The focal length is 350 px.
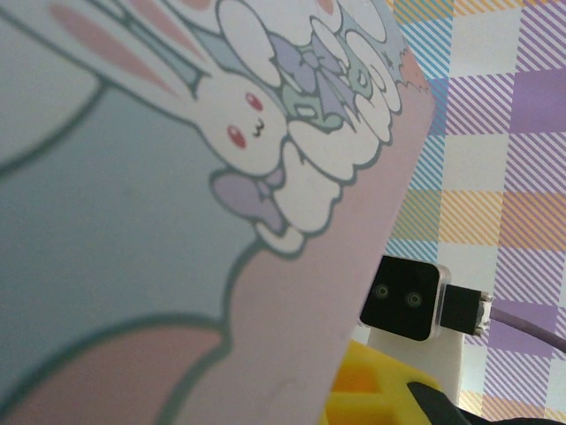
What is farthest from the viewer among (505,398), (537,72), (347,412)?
(505,398)

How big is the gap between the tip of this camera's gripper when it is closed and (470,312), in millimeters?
128

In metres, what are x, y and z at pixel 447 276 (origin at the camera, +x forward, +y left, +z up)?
(0.185, -0.090, -0.034)

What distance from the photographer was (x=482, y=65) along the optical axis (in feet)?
1.708

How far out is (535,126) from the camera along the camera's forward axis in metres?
0.507

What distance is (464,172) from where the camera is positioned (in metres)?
0.552

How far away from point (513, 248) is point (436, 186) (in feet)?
0.496

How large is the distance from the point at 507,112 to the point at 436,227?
0.203 meters

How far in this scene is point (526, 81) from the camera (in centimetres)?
50.3

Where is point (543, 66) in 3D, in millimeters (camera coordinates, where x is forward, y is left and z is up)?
(493, -380, 210)

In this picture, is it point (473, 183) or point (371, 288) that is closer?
point (371, 288)

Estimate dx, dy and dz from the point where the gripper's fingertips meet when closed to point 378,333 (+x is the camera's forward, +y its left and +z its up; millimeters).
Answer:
(104, -56, -33)

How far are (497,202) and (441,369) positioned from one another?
45.7 cm

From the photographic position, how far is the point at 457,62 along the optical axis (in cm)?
53.2

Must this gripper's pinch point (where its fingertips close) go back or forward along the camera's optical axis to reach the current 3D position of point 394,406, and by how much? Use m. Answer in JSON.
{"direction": "back", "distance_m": 0.037}

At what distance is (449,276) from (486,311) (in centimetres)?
2.6

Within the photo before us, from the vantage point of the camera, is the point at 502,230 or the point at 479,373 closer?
the point at 502,230

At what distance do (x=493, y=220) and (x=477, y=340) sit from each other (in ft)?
0.685

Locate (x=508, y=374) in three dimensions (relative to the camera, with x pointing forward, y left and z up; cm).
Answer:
(57.4, -38.6, -26.8)

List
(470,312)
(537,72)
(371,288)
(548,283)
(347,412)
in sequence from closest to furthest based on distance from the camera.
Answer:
(347,412) < (470,312) < (371,288) < (537,72) < (548,283)

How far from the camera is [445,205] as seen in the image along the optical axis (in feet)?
1.874

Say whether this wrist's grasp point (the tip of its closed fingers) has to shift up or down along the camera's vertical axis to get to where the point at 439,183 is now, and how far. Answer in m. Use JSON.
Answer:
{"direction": "up", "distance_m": 0.084}

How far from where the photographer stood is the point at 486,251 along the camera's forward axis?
1.830 ft

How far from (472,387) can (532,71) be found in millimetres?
520

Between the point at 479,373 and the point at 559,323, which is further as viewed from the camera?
the point at 479,373

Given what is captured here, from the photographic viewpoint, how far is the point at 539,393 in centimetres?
56.1

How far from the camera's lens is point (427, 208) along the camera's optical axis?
58.2 centimetres
